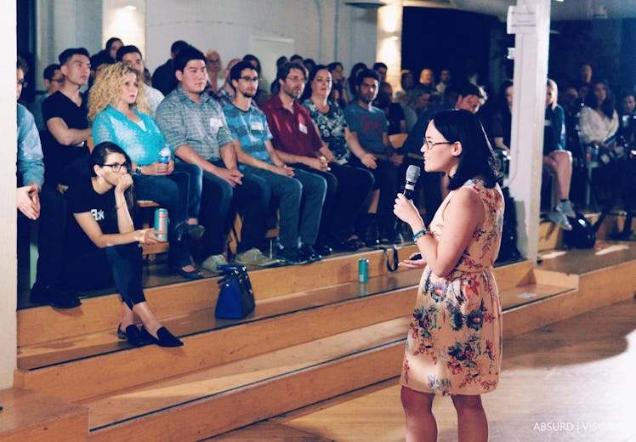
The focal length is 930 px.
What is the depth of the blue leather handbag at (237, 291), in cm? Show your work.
Opposite edges: (234, 263), (234, 320)
Real size ≈ 26.6 cm
Size in pixels = 320 - 263 = 57 px
Depth = focal length × real size / size in pixels = 930 × 26.6 / 57 = 434.0 cm
